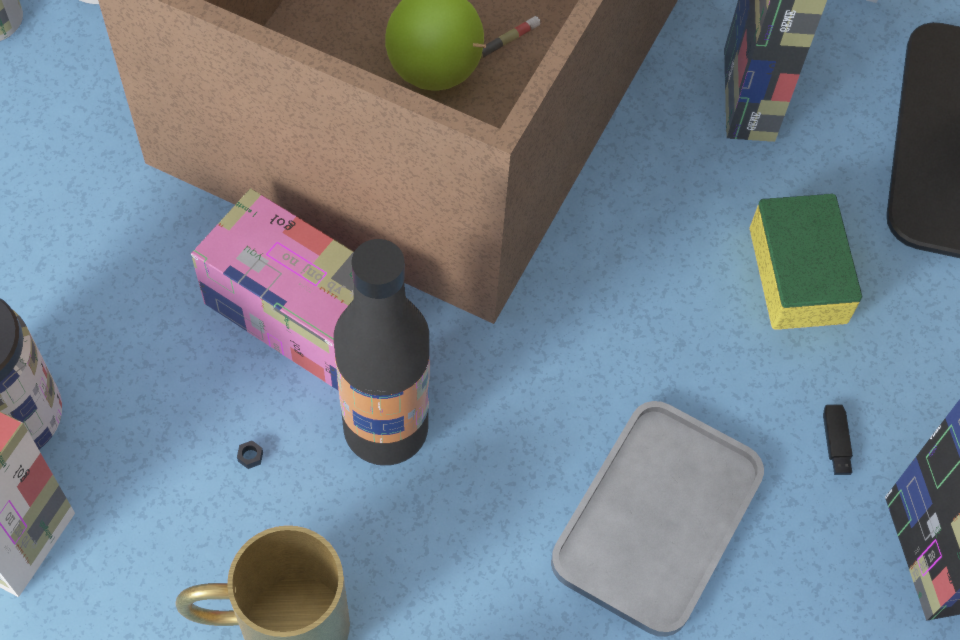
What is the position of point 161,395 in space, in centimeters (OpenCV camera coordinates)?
(-22.6, 5.3, 105.6)

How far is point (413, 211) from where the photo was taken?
3.318 feet

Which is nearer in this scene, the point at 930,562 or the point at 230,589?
the point at 230,589

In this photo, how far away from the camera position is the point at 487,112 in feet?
3.863

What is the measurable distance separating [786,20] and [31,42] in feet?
1.951

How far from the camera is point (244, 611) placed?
0.957 m

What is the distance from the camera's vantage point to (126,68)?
3.400 feet

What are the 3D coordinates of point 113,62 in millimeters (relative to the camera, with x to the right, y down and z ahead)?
(-293, -206, 1191)

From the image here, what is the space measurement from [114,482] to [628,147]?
18.36 inches

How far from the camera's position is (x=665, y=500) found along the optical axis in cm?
102.9

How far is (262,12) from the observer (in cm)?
119.5

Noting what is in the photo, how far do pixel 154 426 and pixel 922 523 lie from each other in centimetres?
52.6

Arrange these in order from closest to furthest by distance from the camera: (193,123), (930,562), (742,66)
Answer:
(930,562), (193,123), (742,66)

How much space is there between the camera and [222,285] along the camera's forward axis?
103.8 cm

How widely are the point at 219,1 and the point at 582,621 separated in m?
0.526

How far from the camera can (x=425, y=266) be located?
1069 mm

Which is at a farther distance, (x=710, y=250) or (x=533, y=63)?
(x=533, y=63)
